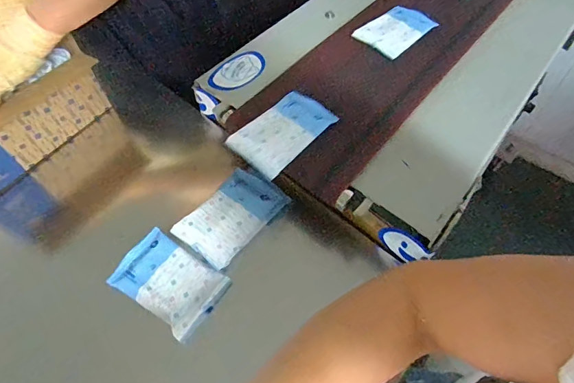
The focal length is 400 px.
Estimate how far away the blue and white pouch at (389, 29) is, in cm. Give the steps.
Edges: (351, 36), (438, 24)
Physical size ≈ 15.1 cm
Size in pixels = √((438 − 351)² + (36 − 24)²) = 88 px
Distance = focal length × physical size ÷ size in pixels = 400 × 15.1 ÷ 88 = 68.6 cm
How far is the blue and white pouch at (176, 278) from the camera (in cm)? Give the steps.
Edges: (129, 250), (208, 315)
Physical size ≈ 12.9 cm
Size in pixels = √((208 − 129)² + (315 − 250)²) = 102 px
Distance = focal length × physical size ÷ size in pixels = 400 × 12.9 ÷ 102 = 50.6 cm
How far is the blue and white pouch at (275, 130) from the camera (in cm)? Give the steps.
Edges: (247, 162), (315, 100)
Physical size ≈ 12.6 cm
Size in pixels = √((315 − 247)² + (162 − 100)²) = 92 px
Distance = focal length × physical size ÷ size in pixels = 400 × 12.6 ÷ 92 = 54.8 cm
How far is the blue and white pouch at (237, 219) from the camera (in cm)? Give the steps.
Edges: (194, 252), (267, 180)
Physical size ≈ 14.0 cm
Size in pixels = √((267 − 194)² + (252 − 180)²) = 103 px
Distance = focal length × physical size ÷ size in pixels = 400 × 14.0 ÷ 103 = 54.4 cm
